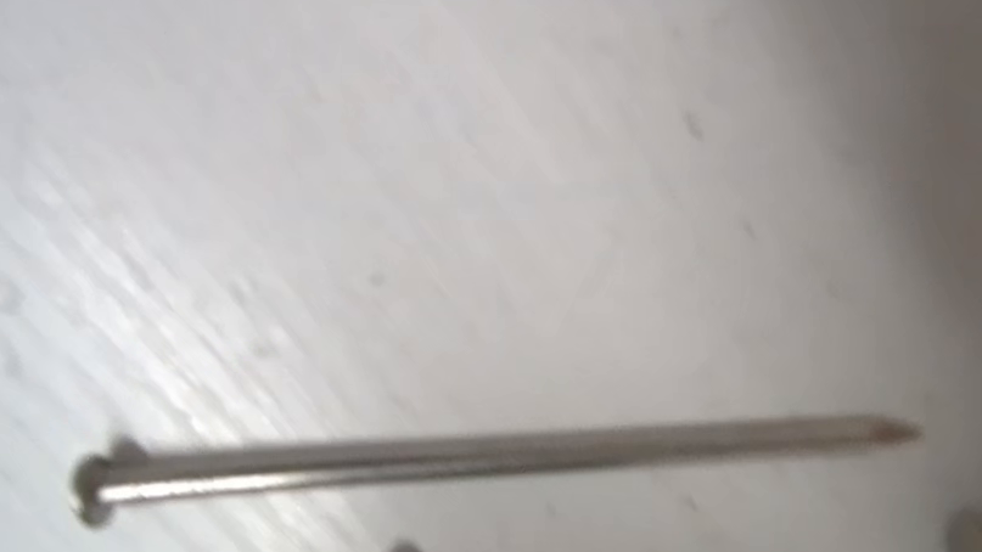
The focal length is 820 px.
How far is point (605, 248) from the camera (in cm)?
8.3
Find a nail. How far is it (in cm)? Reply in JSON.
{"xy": [117, 478], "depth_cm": 8.7}
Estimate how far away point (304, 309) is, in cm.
8.4
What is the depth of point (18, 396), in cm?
8.5
